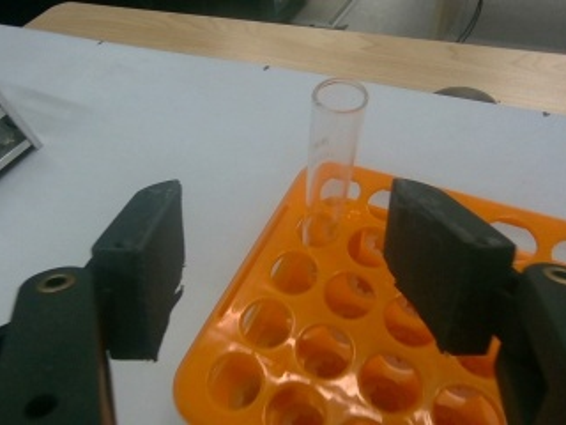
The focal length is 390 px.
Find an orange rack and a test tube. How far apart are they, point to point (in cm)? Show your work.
Orange rack: at (313, 353), depth ≈ 13.2 cm
Test tube: at (340, 94), depth ≈ 10.7 cm
Offset in the image plane ≈ 8.1 cm
Depth offset = 13.2 − 10.7 = 2.5 cm
Straight-line distance = √(offset in the image plane² + depth offset²) = √(8.1² + 2.5²) = 8.5 cm
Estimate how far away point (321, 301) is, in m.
0.14
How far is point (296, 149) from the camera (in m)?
0.26
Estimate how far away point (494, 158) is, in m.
0.22
